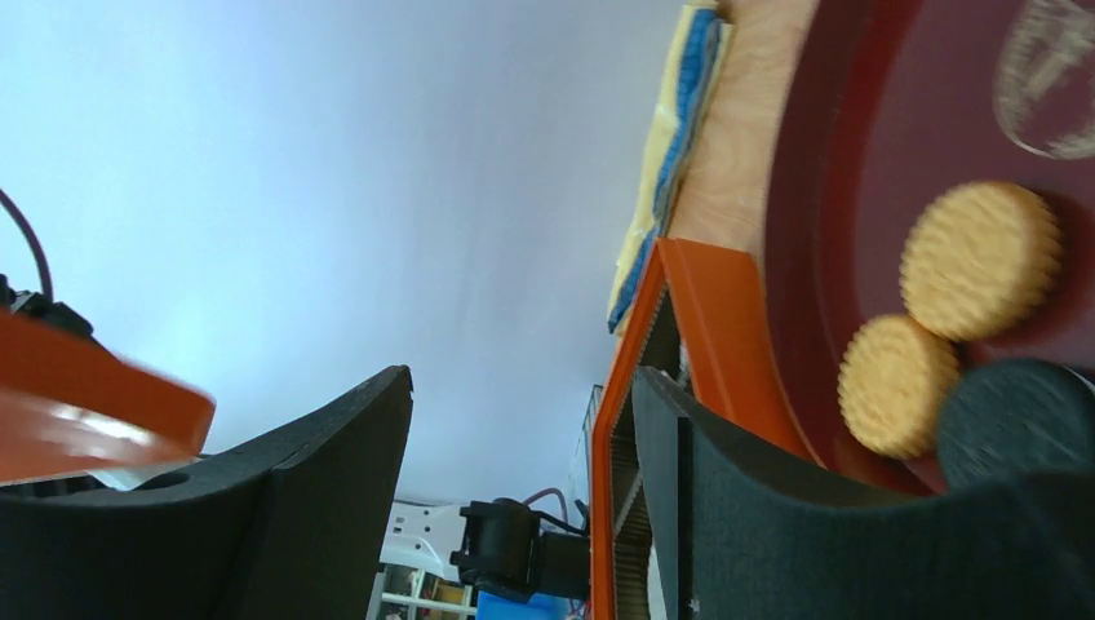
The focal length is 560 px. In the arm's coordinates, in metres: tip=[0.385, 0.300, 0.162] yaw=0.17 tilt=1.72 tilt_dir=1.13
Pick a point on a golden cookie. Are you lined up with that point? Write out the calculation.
Golden cookie: at (983, 246)
Going straight down, the gripper lands at: (976, 495)
Gap right in the image ≈ 0.068 m
Gap up in the image ≈ 0.019 m
Image right, in the arm's axes = (cos(yaw), sin(yaw)) = (cos(0.17), sin(0.17)) = (0.986, 0.169)
Image up, in the arm's axes = (-sin(yaw), cos(yaw)) = (-0.169, 0.986)
Move = gap right * image right + gap up * image up = 0.068 * (0.986, 0.169) + 0.019 * (-0.169, 0.986) = (0.064, 0.030) m
New position = tip + move = (0.385, 0.300) + (0.064, 0.030) = (0.449, 0.330) m
Distance to move = sqrt(0.064^2 + 0.030^2) = 0.071 m
Lined up (within 0.02 m)? 0.071 >= 0.02, so no
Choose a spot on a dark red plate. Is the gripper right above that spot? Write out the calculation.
Dark red plate: at (940, 100)
Going straight down, the gripper lands at: (976, 495)
Gap right in the image ≈ 0.119 m (as if seen from straight overhead; perspective puts the point's pixel left of the landing spot)
Gap up in the image ≈ 0.079 m
Image right, in the arm's axes = (cos(yaw), sin(yaw)) = (cos(0.17), sin(0.17)) = (0.986, 0.169)
Image up, in the arm's axes = (-sin(yaw), cos(yaw)) = (-0.169, 0.986)
Move = gap right * image right + gap up * image up = 0.119 * (0.986, 0.169) + 0.079 * (-0.169, 0.986) = (0.104, 0.098) m
New position = tip + move = (0.385, 0.300) + (0.104, 0.098) = (0.489, 0.398) m
Distance to move = sqrt(0.104^2 + 0.098^2) = 0.143 m
Lined up (within 0.02 m)? 0.143 >= 0.02, so no
